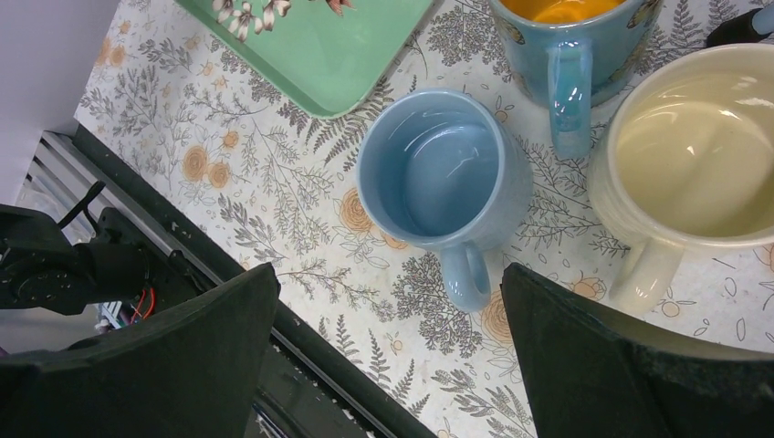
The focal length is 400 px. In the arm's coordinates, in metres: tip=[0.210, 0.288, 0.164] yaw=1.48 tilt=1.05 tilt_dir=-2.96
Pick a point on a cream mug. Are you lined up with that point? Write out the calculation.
Cream mug: pixel (681, 172)
Where the gripper would land if lowered vertically: (453, 270)
Error right in the image ≈ 0.126 m
Error up in the image ≈ 0.058 m
Image right, in the arm's axes = (cos(yaw), sin(yaw)) = (cos(1.48), sin(1.48)) = (0.091, 0.996)
Image up, in the arm's axes = (-sin(yaw), cos(yaw)) = (-0.996, 0.091)
Move = error right × image right + error up × image up = 0.126 × (0.091, 0.996) + 0.058 × (-0.996, 0.091) = (-0.046, 0.131) m
Goal = tip + move = (0.210, 0.288) + (-0.046, 0.131) = (0.164, 0.419) m
Distance to move = √((-0.046)² + 0.131²) = 0.139 m
Lined up (within 0.02 m)? 0.139 ≥ 0.02, so no
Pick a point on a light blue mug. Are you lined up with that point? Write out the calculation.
Light blue mug: pixel (444, 171)
Where the gripper would land if lowered vertically: (453, 270)
Error right in the image ≈ -0.025 m
Error up in the image ≈ 0.075 m
Image right, in the arm's axes = (cos(yaw), sin(yaw)) = (cos(1.48), sin(1.48)) = (0.091, 0.996)
Image up, in the arm's axes = (-sin(yaw), cos(yaw)) = (-0.996, 0.091)
Move = error right × image right + error up × image up = -0.025 × (0.091, 0.996) + 0.075 × (-0.996, 0.091) = (-0.077, -0.018) m
Goal = tip + move = (0.210, 0.288) + (-0.077, -0.018) = (0.133, 0.270) m
Distance to move = √((-0.077)² + (-0.018)²) = 0.079 m
Lined up (within 0.02 m)? 0.079 ≥ 0.02, so no
